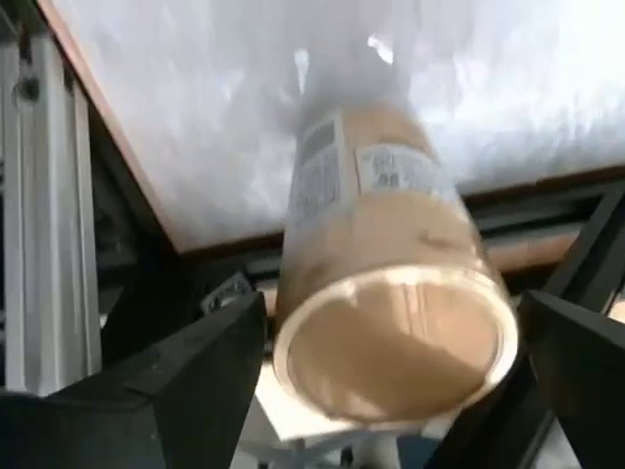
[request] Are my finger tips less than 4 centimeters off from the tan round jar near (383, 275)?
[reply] Yes.
